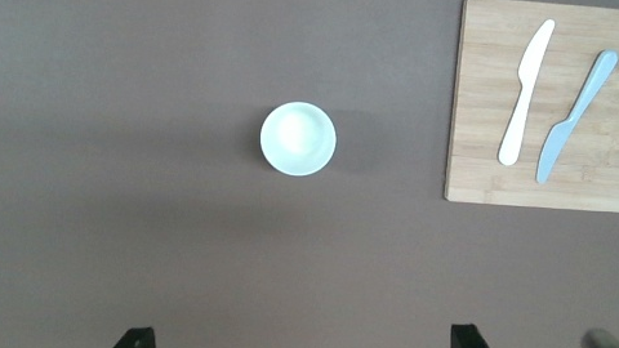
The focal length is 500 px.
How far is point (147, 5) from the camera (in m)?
0.570
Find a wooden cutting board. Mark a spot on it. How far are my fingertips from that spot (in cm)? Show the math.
Where the fingertips would meet: pixel (302, 333), depth ≈ 16.4 cm
Wooden cutting board: pixel (606, 172), depth ≈ 59.0 cm
Forward = object depth - fingertip depth = 59.0 - 16.4 = 42.6 cm
Right of the fingertips ≈ 33.3 cm
Down from the fingertips ≈ -3.5 cm
Straight-line distance = √(forward² + right² + down²) = √(42.6² + 33.3² + (-3.5)²) = 54.2 cm
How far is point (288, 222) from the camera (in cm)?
60.4
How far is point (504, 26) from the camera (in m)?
0.567
